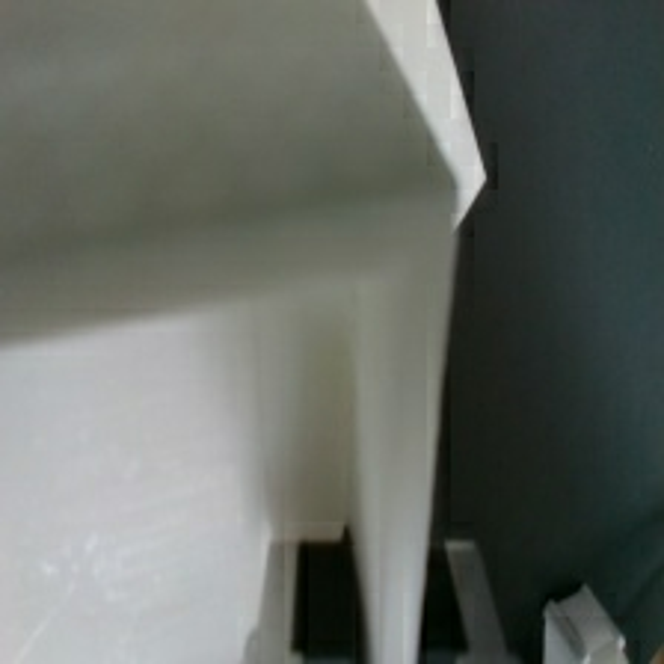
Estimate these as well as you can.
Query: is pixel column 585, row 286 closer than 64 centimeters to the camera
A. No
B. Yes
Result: B.
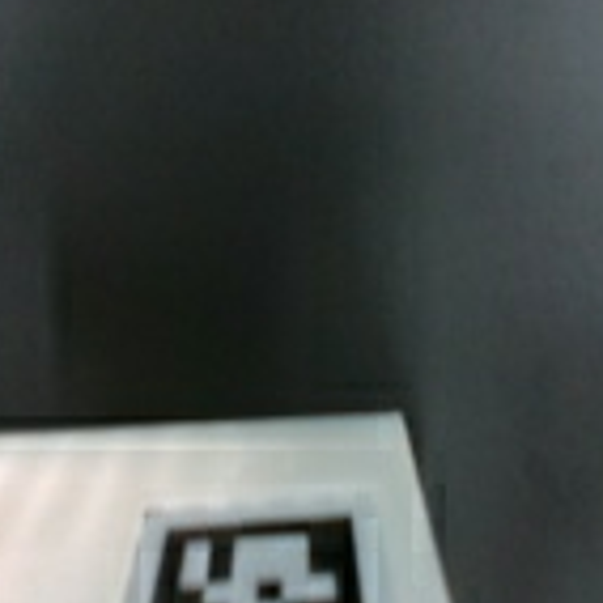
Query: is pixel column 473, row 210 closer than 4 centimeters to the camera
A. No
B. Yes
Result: A.
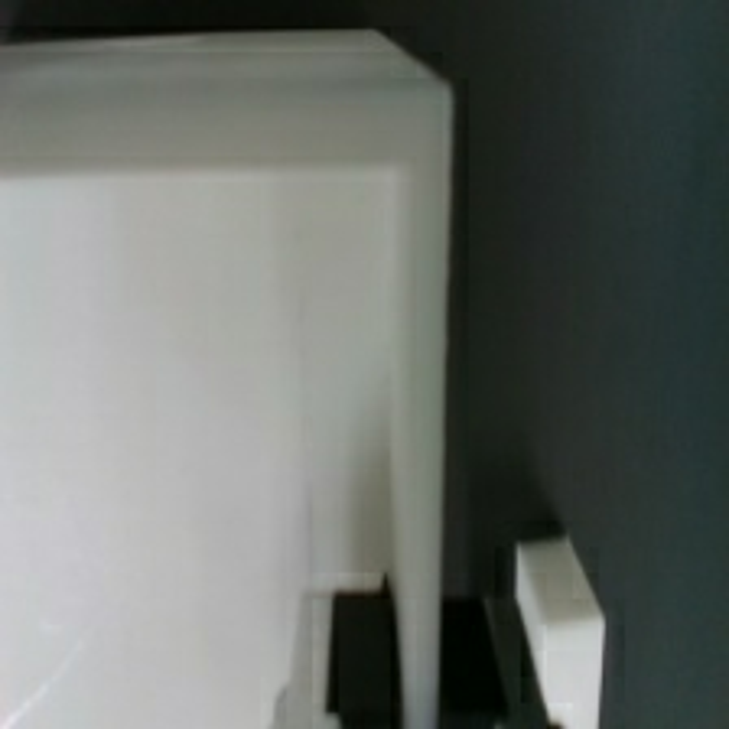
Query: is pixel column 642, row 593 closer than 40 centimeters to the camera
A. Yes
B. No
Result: A.
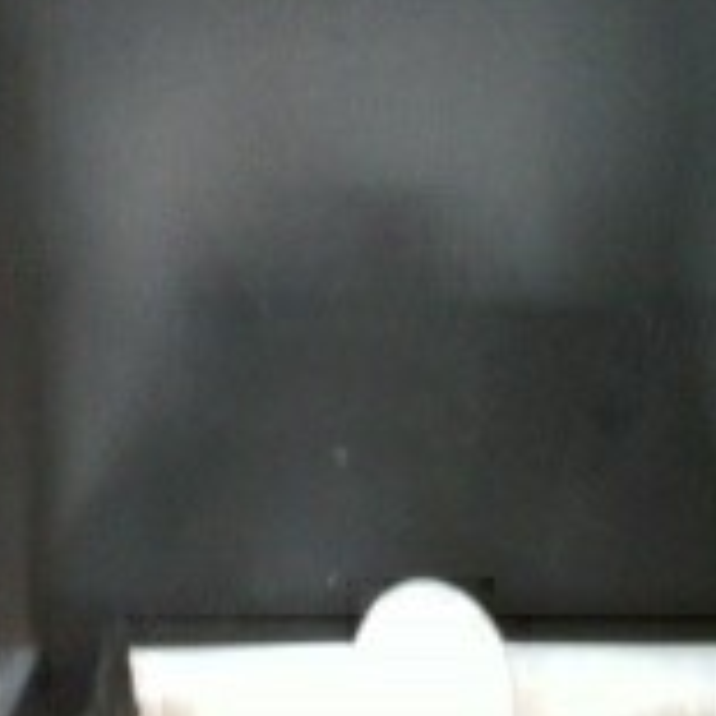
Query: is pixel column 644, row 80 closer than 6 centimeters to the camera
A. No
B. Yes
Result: A.
